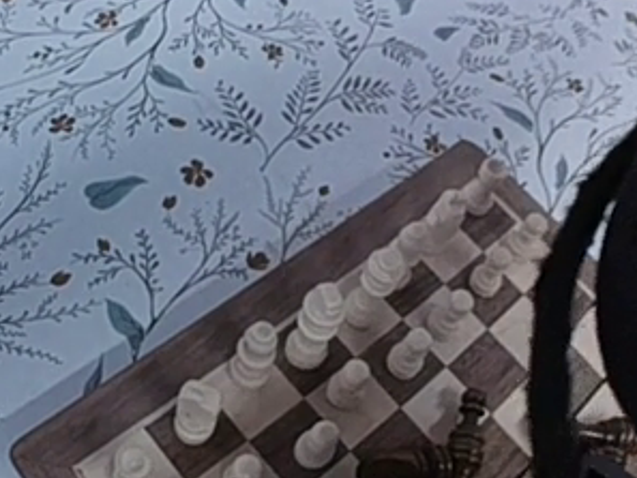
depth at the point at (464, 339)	33 centimetres
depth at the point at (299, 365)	31 centimetres
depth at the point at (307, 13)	47 centimetres
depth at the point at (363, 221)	36 centimetres
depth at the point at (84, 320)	33 centimetres
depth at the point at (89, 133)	38 centimetres
